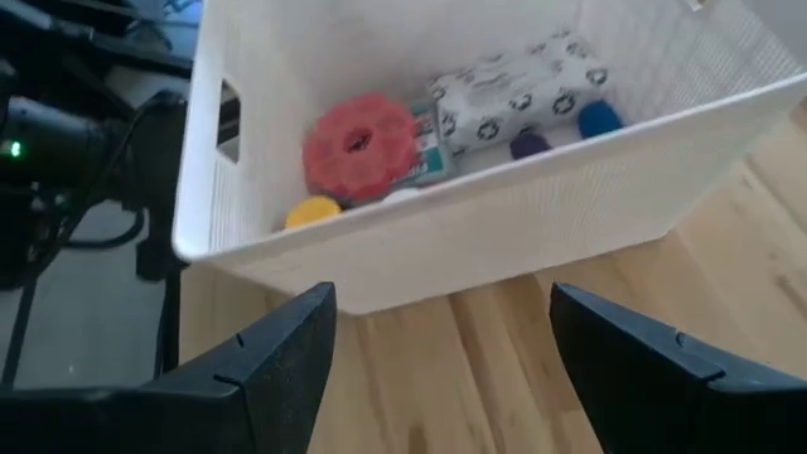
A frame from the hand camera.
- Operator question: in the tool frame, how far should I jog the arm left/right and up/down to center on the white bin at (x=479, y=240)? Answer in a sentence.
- The gripper should go 3.7 cm right and 5.3 cm down.
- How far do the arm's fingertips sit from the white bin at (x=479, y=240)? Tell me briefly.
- Roughly 18.2 cm.
